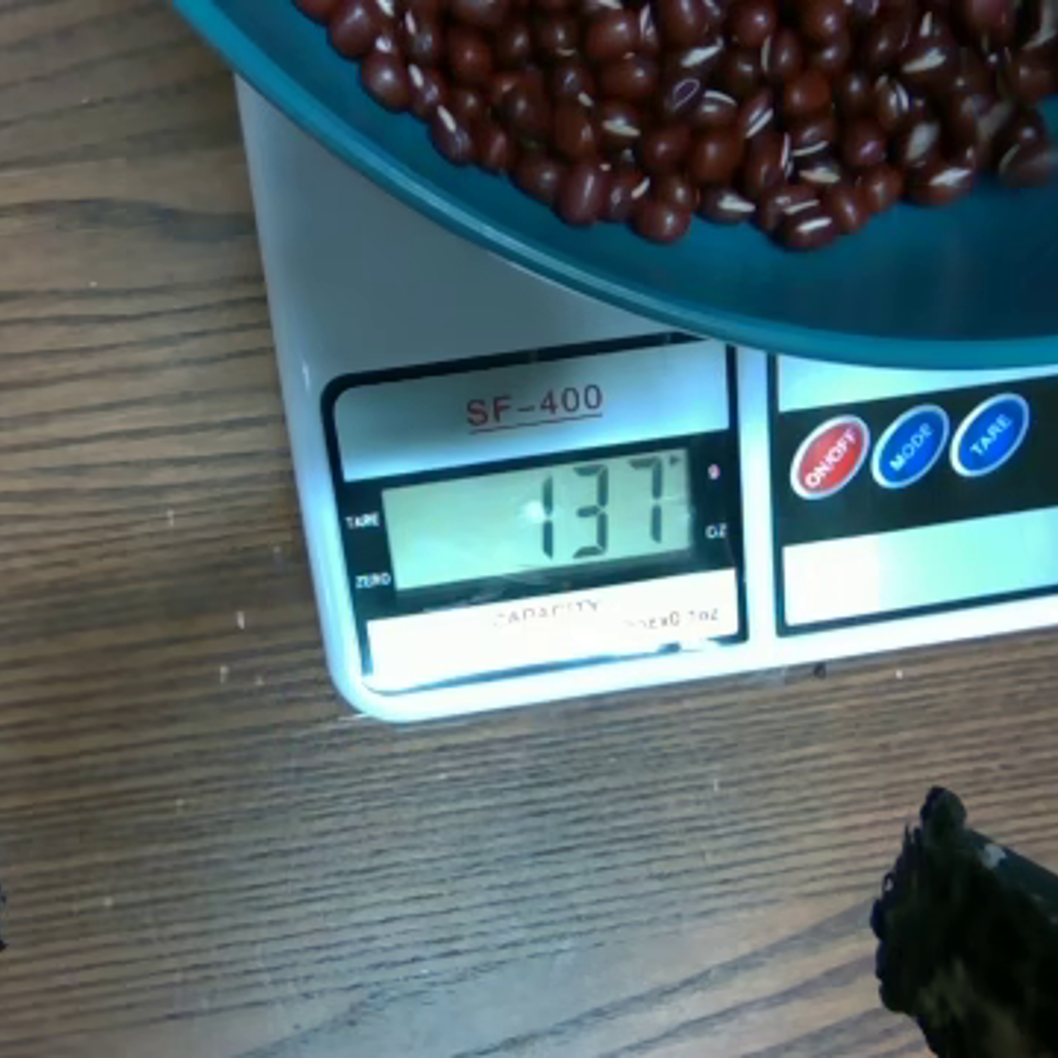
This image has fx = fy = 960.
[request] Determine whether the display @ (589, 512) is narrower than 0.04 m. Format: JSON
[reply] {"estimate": true}
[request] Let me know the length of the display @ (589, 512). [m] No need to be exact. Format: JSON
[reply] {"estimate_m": 0.05}
